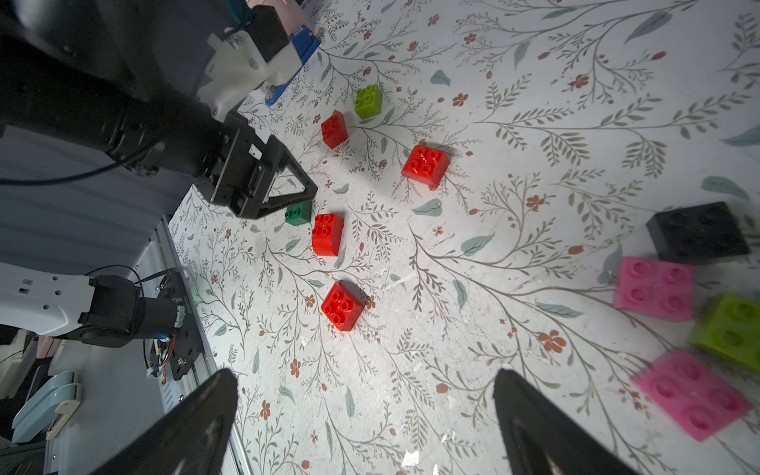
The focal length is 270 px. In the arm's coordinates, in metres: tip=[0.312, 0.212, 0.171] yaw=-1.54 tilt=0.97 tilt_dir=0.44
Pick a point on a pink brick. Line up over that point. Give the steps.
Pink brick: at (655, 284)
Going straight down, the gripper lands at: (466, 367)
Offset right in the image ≈ 0.125 m
Offset up in the image ≈ 0.047 m
Image right, in the arm's axes = (cos(yaw), sin(yaw)) = (cos(-1.54), sin(-1.54)) = (0.031, -1.000)
Image up, in the arm's axes = (-sin(yaw), cos(yaw)) = (1.000, 0.031)
Move = offset right * image right + offset up * image up = 0.125 * (0.031, -1.000) + 0.047 * (1.000, 0.031) = (0.051, -0.124) m
Goal = tip + move = (0.312, 0.212) + (0.051, -0.124) = (0.363, 0.088) m
Distance to move = sqrt(0.051^2 + (-0.124)^2) = 0.134 m
Lined up before moving (within 0.02 m)? 0.134 >= 0.02, so no
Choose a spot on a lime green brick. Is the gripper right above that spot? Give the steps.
Lime green brick: at (368, 106)
Going straight down, the gripper lands at: (466, 367)
Offset right in the image ≈ -0.085 m
Offset up in the image ≈ 0.297 m
Image right, in the arm's axes = (cos(yaw), sin(yaw)) = (cos(-1.54), sin(-1.54)) = (0.031, -1.000)
Image up, in the arm's axes = (-sin(yaw), cos(yaw)) = (1.000, 0.031)
Move = offset right * image right + offset up * image up = -0.085 * (0.031, -1.000) + 0.297 * (1.000, 0.031) = (0.294, 0.094) m
Goal = tip + move = (0.312, 0.212) + (0.294, 0.094) = (0.606, 0.306) m
Distance to move = sqrt(0.294^2 + 0.094^2) = 0.309 m
Lined up (within 0.02 m)? 0.309 >= 0.02, so no
